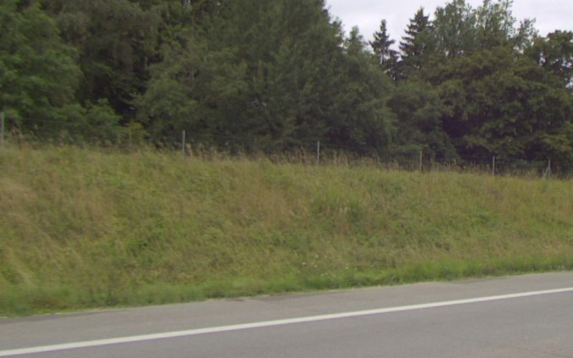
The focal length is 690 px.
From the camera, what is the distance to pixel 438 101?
3878 centimetres

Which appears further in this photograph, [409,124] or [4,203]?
[409,124]

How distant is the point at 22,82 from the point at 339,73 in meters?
13.4

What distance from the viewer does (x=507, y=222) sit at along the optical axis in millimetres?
25486

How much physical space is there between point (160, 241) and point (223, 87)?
48.5ft

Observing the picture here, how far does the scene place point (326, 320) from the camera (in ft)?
32.5

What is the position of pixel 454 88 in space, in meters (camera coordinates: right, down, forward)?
(10.00, -5.18, 40.34)

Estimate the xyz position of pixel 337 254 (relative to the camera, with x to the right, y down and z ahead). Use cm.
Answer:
(142, 201, 1895)

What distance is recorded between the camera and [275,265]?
700 inches

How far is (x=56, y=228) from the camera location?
17024 millimetres

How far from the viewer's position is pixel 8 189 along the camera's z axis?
56.6 ft

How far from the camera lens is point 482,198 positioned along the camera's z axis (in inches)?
1053

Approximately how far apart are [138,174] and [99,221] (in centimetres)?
294

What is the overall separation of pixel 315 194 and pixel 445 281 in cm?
739

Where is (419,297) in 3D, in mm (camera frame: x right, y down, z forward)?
(2427, 2072, 12344)

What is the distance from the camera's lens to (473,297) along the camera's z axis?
12163 millimetres

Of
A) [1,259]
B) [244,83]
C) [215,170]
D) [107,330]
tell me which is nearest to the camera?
[107,330]

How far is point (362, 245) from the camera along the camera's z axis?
66.1 ft

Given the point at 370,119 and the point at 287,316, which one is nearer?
the point at 287,316

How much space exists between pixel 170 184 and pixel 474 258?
28.6 feet

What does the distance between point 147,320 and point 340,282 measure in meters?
6.12

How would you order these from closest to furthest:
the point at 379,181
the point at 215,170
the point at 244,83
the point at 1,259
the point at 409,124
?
1. the point at 1,259
2. the point at 215,170
3. the point at 379,181
4. the point at 244,83
5. the point at 409,124

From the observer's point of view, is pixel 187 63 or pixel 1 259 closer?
pixel 1 259
